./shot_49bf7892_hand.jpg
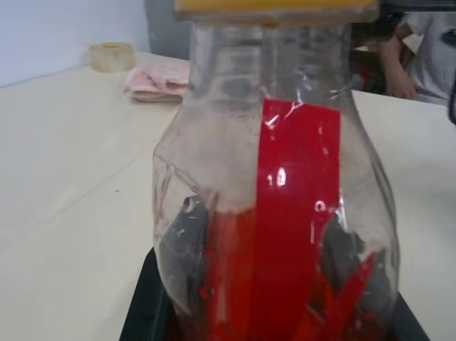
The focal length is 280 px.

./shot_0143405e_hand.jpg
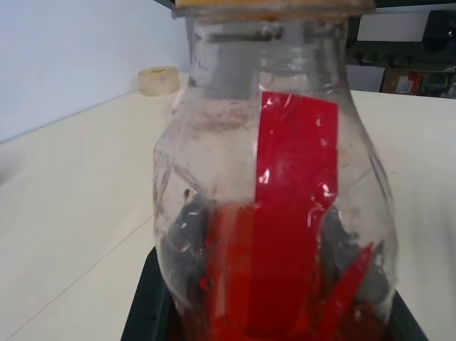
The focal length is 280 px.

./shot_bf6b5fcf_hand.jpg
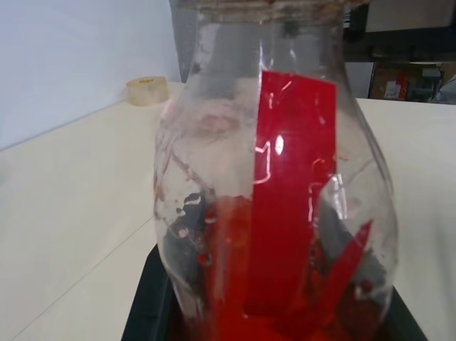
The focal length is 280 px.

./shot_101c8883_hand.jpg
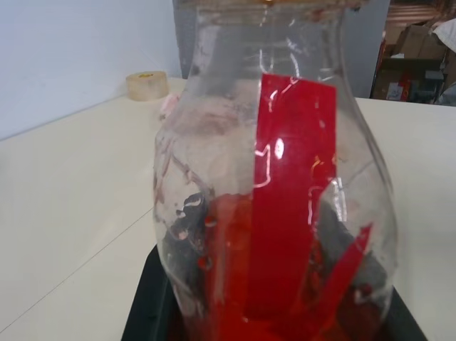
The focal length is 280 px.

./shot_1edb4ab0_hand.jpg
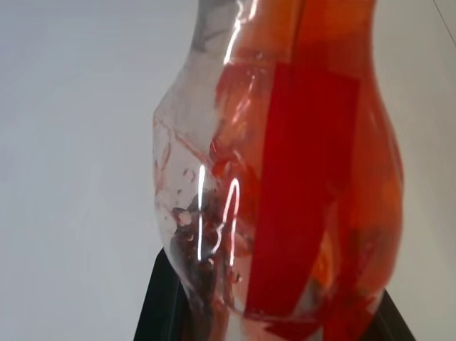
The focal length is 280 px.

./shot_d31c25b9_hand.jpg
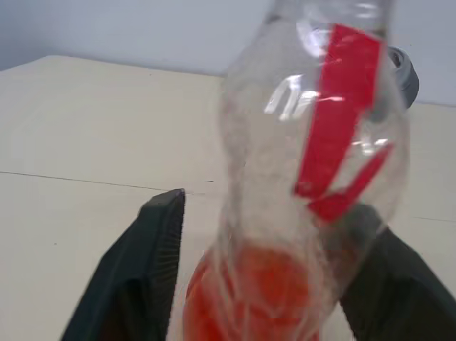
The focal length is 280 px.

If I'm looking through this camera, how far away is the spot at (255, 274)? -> It's 7.7 centimetres away.
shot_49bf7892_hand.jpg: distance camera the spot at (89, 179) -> Its depth is about 32.2 centimetres.
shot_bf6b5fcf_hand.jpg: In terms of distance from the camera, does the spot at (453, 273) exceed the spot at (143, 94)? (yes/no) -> no
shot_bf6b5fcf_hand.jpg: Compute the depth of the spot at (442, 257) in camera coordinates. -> That's 24.4 centimetres.
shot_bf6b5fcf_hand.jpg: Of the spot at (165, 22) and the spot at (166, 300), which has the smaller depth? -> The spot at (166, 300) is closer to the camera.
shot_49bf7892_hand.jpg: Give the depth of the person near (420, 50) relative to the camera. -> About 93.5 centimetres.
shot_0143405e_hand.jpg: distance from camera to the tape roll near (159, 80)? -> Depth: 68.6 centimetres.
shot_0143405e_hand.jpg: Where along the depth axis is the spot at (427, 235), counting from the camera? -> Around 26.3 centimetres.
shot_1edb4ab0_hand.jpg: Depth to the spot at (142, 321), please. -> Its depth is about 6.1 centimetres.
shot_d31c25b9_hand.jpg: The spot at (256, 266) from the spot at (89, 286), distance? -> It's about 4.2 centimetres.
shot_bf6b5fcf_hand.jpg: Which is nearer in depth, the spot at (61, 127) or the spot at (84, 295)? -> That would be the spot at (84, 295).
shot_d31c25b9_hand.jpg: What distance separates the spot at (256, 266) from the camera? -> Its depth is about 7.9 centimetres.
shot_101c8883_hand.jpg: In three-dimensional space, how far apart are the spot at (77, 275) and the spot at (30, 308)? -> Just about 4.0 centimetres.
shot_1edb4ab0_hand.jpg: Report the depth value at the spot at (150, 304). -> Its depth is about 6.2 centimetres.
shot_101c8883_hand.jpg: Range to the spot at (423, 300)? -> It's about 21.0 centimetres away.
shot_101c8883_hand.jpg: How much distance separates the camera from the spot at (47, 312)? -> Close to 22.6 centimetres.
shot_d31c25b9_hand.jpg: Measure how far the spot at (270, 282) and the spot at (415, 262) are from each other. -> approx 3.9 centimetres
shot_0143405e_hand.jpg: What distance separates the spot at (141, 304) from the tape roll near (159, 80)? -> The distance is about 68.9 centimetres.
